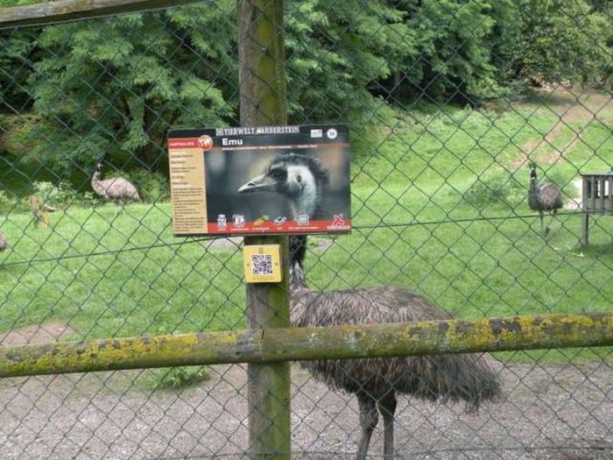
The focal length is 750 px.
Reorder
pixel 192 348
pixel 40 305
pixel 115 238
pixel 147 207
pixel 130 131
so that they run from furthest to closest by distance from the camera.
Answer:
pixel 130 131 → pixel 147 207 → pixel 115 238 → pixel 40 305 → pixel 192 348

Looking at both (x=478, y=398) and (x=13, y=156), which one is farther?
(x=13, y=156)

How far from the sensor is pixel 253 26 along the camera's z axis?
223 centimetres

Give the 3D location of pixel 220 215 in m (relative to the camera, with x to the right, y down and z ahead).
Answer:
(-0.26, -0.04, 2.26)

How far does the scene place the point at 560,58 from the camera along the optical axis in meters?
3.38

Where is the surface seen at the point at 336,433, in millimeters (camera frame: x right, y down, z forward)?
(177, 1189, 4398)

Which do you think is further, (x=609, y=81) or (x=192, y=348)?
(x=609, y=81)

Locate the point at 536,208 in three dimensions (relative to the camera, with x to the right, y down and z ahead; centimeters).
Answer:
(321, -29, 1050)

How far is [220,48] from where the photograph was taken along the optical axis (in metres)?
11.4

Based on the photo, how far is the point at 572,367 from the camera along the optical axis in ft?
17.3

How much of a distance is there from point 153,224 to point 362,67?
688 centimetres

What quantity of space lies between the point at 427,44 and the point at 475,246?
15.4 ft

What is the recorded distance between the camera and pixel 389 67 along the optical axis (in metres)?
6.46

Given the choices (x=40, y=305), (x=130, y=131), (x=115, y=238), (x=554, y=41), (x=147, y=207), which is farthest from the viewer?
(x=130, y=131)

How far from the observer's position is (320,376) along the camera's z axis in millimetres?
3842

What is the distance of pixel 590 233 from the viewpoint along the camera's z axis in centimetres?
958

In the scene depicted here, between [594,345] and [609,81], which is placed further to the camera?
[609,81]

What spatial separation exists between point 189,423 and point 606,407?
2511mm

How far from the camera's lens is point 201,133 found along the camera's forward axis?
222 centimetres

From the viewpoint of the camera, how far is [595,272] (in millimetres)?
7664

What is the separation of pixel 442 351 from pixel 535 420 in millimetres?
2445

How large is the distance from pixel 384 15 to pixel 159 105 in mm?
14890

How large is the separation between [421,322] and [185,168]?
87cm
